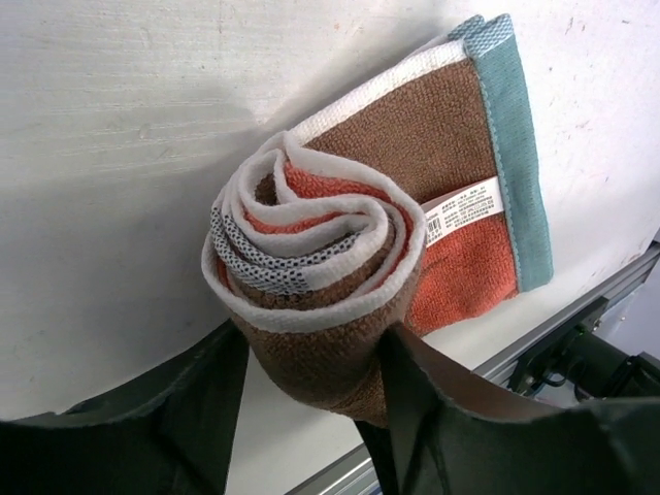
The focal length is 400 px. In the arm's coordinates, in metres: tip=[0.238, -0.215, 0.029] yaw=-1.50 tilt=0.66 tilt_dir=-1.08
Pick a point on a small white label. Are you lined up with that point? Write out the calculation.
Small white label: at (455, 210)
Going straight down, the gripper lands at: (314, 317)
Offset right in the picture ≈ 0.058 m
Offset up in the picture ≈ 0.031 m
Picture right, in the arm's axes = (cos(yaw), sin(yaw)) = (cos(-1.50), sin(-1.50)) = (0.071, -0.997)
Picture up, in the arm's axes = (-sin(yaw), cos(yaw)) = (0.997, 0.071)
Move = offset right × picture right + offset up × picture up = 0.058 × (0.071, -0.997) + 0.031 × (0.997, 0.071) = (0.035, -0.056) m
New position = tip + move = (0.238, -0.215) + (0.035, -0.056) = (0.273, -0.271) m
Length of the move = √(0.035² + (-0.056)²) = 0.066 m
Lined up (within 0.02 m)? 0.066 ≥ 0.02, so no
